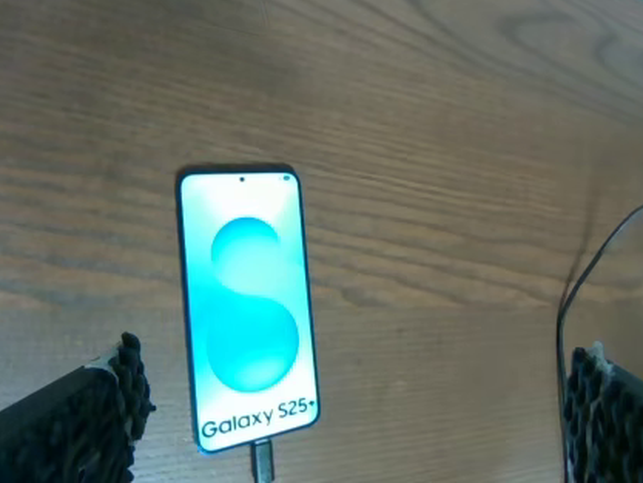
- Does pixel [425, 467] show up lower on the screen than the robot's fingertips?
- yes
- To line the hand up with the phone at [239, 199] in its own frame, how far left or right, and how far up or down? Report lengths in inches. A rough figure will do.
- left 3in; down 2in
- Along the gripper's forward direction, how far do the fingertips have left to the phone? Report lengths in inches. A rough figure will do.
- approx. 8in
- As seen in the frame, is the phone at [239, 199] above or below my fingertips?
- above
